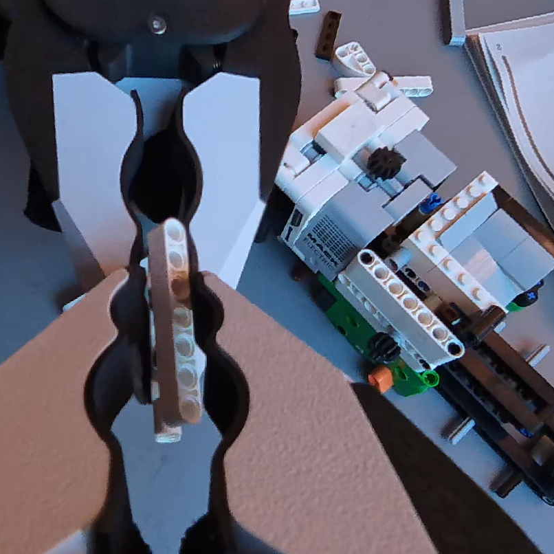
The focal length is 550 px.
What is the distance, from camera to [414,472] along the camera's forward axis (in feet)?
0.266

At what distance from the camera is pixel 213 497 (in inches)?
2.88

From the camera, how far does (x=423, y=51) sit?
14.18 inches

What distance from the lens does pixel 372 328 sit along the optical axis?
26.0 cm

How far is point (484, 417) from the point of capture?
280 mm

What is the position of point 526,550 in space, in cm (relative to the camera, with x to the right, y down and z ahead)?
(3.0, 3.4, 7.2)

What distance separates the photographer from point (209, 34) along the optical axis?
0.587ft

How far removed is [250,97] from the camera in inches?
7.11

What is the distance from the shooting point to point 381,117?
0.820ft

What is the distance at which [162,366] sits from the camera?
13.8 centimetres

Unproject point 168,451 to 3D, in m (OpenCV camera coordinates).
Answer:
(-0.052, 0.083, 0.249)

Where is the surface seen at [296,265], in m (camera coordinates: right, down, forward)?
(0.008, -0.004, 0.296)
